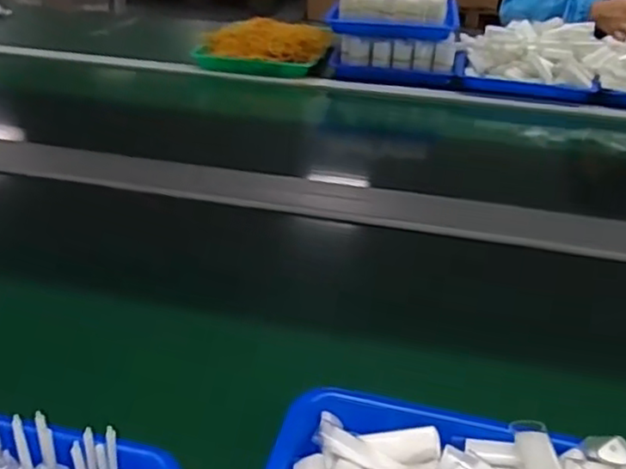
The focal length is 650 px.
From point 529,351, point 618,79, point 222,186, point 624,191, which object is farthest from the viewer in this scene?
point 222,186

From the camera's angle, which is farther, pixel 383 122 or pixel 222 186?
pixel 222 186

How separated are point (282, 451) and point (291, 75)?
907mm

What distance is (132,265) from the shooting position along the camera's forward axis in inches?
95.07

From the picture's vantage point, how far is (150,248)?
2.47 meters

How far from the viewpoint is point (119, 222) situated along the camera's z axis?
236.8 cm

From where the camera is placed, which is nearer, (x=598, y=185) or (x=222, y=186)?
(x=598, y=185)

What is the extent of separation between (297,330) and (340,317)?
0.21 metres

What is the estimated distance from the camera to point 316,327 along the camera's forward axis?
2.88 meters

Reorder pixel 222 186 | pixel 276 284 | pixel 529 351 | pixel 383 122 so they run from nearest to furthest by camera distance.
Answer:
1. pixel 383 122
2. pixel 529 351
3. pixel 222 186
4. pixel 276 284

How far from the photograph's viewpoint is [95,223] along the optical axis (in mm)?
2317

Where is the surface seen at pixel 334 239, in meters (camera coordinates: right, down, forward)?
(0.094, 0.022, 2.844)

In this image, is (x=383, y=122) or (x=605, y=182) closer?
(x=383, y=122)

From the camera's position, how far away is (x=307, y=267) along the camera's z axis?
2.86 meters

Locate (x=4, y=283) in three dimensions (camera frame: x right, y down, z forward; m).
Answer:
(-0.998, 0.161, 2.103)

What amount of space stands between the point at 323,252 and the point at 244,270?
0.36 meters

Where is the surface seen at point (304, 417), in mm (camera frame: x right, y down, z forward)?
(-6, 129, 455)

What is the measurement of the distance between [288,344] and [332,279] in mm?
347

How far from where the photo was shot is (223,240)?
8.669 feet

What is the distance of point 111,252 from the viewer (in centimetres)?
238.6

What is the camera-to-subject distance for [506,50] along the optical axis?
47.69 inches

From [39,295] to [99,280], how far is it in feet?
0.84

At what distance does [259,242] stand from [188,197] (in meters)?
0.42
